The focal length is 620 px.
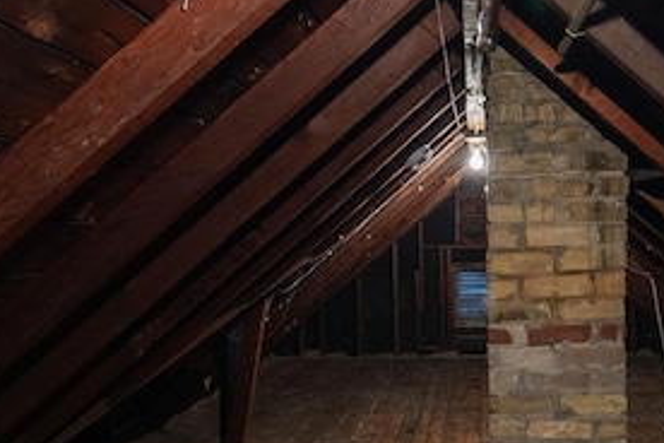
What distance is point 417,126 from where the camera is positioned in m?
3.30

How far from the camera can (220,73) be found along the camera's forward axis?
69.0 inches

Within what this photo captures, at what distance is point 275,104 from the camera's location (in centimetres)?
177

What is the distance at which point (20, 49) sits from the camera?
120 cm

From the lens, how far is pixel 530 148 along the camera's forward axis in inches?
90.2

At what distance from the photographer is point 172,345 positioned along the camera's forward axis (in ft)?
11.4

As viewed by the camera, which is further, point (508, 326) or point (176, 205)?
point (508, 326)

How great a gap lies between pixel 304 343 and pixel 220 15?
8731 mm

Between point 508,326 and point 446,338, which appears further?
point 446,338

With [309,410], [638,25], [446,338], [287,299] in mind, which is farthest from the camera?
[446,338]

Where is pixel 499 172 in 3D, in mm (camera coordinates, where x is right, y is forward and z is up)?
(655, 2313, 191)

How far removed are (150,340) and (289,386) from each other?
521 centimetres

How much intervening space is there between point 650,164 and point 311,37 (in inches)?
57.3

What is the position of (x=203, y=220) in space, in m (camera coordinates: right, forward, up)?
(-0.41, 2.35, 0.00)

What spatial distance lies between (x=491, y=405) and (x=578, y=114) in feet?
3.86

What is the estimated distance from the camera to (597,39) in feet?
5.25

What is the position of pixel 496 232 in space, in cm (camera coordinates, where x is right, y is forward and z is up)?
(65, 232, -4)

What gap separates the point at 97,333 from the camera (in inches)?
94.5

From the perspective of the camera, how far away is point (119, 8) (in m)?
1.24

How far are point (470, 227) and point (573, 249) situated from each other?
6846mm

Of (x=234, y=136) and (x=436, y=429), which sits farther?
(x=436, y=429)

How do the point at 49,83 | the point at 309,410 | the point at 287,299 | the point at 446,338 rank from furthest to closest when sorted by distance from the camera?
the point at 446,338 → the point at 309,410 → the point at 287,299 → the point at 49,83

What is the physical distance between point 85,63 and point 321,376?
7.35m
